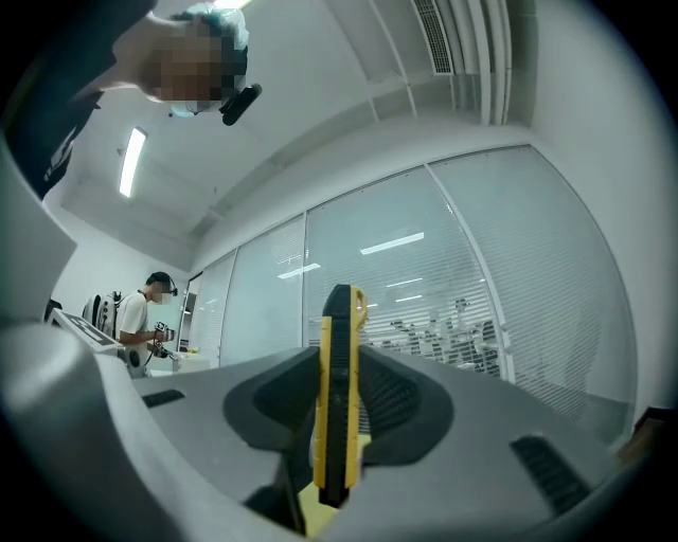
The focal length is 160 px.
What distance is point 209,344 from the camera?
1.405 meters

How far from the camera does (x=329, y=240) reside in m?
1.151

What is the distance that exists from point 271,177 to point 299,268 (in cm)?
176.8

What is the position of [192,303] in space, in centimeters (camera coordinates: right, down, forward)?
(-256.0, 60.6, 215.8)

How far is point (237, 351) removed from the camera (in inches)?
45.73

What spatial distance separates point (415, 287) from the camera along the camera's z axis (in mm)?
777

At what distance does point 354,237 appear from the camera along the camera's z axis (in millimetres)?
1061

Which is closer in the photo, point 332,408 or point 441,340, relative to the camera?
point 332,408

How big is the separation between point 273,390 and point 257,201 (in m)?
2.438

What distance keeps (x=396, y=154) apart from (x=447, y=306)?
128.5cm

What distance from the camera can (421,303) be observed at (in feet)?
2.417

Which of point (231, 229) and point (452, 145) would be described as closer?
point (452, 145)

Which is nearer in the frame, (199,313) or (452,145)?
(452,145)

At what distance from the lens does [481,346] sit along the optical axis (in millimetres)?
537

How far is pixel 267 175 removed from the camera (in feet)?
6.695

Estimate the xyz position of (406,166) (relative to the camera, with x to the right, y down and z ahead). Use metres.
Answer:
(0.513, -0.791, 1.071)

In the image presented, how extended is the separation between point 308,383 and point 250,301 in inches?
57.69
